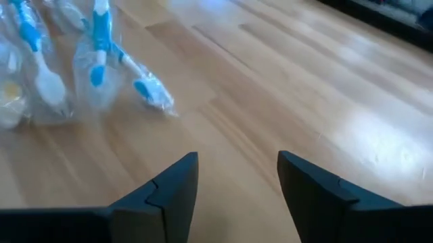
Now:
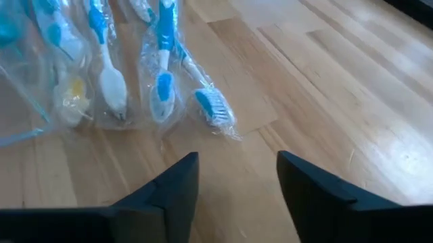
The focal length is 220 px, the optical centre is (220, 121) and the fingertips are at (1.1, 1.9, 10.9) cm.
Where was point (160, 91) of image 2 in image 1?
[93, 78]
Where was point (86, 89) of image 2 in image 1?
[22, 92]
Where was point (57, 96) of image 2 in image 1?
out of view
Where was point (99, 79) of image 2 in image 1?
[35, 82]
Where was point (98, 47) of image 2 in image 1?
[32, 55]
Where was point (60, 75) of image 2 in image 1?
out of view
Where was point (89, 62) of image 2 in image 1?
[23, 68]
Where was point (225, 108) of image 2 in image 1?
[162, 90]
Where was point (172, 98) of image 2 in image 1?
[106, 83]
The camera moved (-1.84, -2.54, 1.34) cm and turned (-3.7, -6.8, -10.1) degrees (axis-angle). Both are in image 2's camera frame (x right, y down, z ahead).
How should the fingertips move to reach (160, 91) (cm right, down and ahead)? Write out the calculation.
In image 1: (93, 78)
Lens distortion: small
With the camera's turn undone = (93, 78) rotated by (3.7, 6.8, 10.1) degrees = (134, 47)
Disparity in y = 47 - 91 = -44 px
Pixels from centre = 47 - 121 = -74 px
Depth = (focal length * move down - pixels from centre * move ahead) / disparity = (220 * (-2.54) - (-74) * 1.34) / (-44) = (-558.8 - (-99.16)) / (-44) = -459.64 / (-44) = 10.4 cm
Right of the camera = (x - centre x) * depth / focal length = (160 - 220) * 10.4 / 220 = -2.8 cm
Down from the camera = (y - centre y) * depth / focal length = (91 - 121) * 10.4 / 220 = -1.4 cm
Offset = (right, down, depth) - fingertips = (-2.8, -1.4, 10.4) - (1.1, 1.9, 10.9) = (-3.9, -3.3, -0.5) cm
If I closed now, would that point be between the fingertips? no
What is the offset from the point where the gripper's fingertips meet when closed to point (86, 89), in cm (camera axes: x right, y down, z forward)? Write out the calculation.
In image 1: (22, 92)
Lens distortion: small
With the camera's turn undone = (22, 92) rotated by (3.7, 6.8, 10.1) degrees = (71, 51)
Disparity in y = 51 - 89 = -38 px
Pixels from centre = 51 - 121 = -70 px
Depth = (focal length * move down - pixels from centre * move ahead) / disparity = (220 * (-2.54) - (-70) * 1.34) / (-38) = (-558.8 - (-93.8)) / (-38) = -465 / (-38) = 12.2 cm
Right of the camera = (x - centre x) * depth / focal length = (86 - 220) * 12.2 / 220 = -7.4 cm
Down from the camera = (y - centre y) * depth / focal length = (89 - 121) * 12.2 / 220 = -1.8 cm
Offset = (right, down, depth) - fingertips = (-7.4, -1.8, 12.2) - (1.1, 1.9, 10.9) = (-8.5, -3.7, 1.3) cm
If I closed now, would that point be between the fingertips? no
